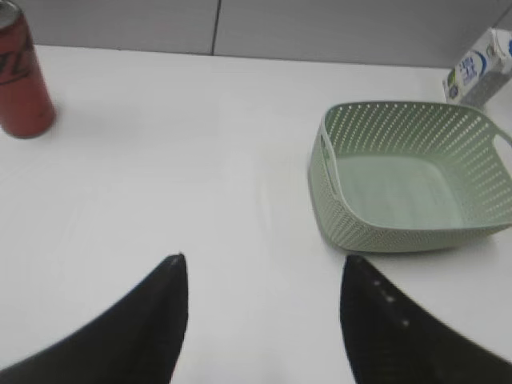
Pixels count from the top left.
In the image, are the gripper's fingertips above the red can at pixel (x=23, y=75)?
No.

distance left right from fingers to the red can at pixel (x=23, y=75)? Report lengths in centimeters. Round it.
Left 21cm.

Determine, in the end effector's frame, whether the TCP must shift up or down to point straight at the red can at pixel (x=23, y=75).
Up.

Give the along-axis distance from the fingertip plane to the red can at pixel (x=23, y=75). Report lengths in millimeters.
258mm.

